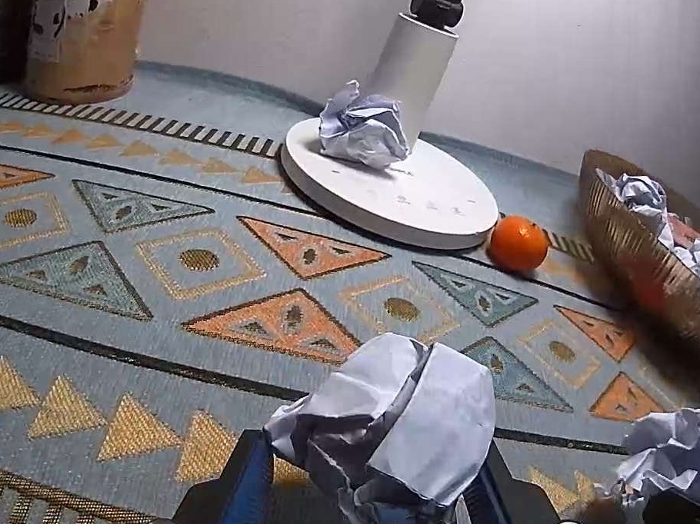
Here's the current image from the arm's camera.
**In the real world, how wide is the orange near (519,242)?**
3.7 cm

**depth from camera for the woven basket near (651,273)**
26.0 cm

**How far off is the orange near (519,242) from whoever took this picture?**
28.2 cm

